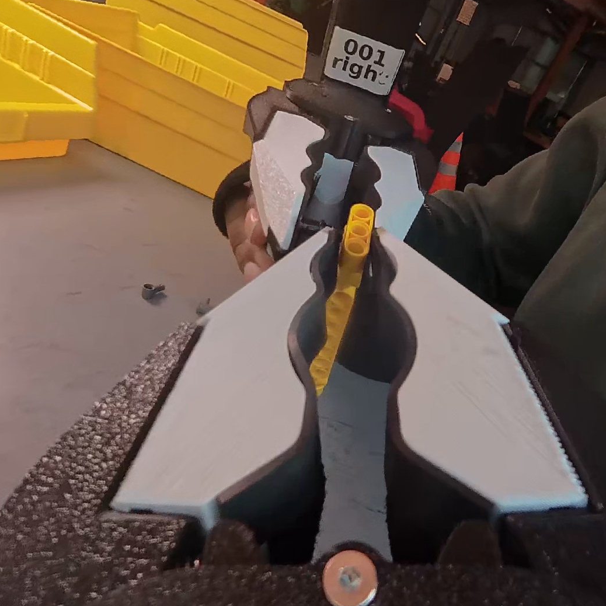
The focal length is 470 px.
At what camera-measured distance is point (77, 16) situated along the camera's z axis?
0.528 metres

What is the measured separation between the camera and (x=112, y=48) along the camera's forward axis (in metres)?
0.431

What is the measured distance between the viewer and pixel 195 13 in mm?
676

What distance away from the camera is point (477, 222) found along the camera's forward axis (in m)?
0.402

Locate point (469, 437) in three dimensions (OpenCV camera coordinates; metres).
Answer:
(0.026, 0.021, 0.071)

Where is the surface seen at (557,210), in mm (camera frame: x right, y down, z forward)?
(204, -73, 346)

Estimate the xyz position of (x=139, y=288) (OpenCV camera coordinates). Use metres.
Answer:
(-0.105, -0.010, 0.331)

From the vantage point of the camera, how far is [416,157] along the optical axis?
0.736 ft

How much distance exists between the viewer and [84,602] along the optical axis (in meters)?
0.059

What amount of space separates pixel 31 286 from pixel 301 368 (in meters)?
0.264

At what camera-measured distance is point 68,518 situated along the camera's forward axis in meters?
0.067

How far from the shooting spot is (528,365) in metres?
0.082

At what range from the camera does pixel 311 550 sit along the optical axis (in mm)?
216
